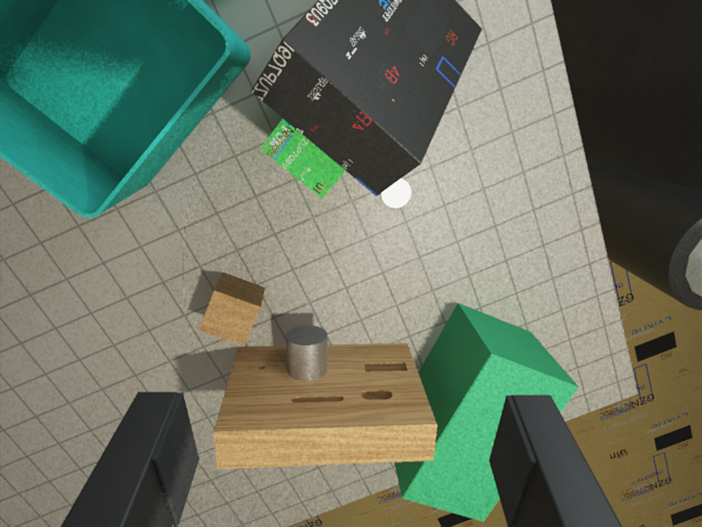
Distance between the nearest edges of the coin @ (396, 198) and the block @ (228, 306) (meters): 0.11
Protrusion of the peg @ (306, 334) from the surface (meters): 0.03
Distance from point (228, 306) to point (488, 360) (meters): 0.19
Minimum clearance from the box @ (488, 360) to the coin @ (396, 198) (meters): 0.10
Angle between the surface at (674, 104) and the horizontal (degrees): 90
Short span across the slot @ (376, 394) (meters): 0.01
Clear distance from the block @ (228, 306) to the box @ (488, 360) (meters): 0.15
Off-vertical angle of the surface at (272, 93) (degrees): 49
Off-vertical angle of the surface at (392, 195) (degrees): 90
